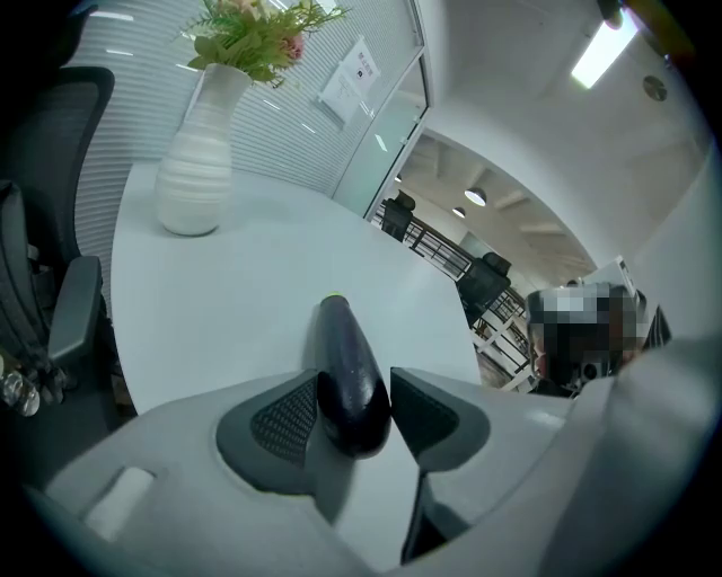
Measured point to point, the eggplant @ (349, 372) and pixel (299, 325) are 7.6 cm apart.
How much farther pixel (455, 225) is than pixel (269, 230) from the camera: 389.0 cm.
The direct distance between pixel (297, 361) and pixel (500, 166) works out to 272.2 cm.
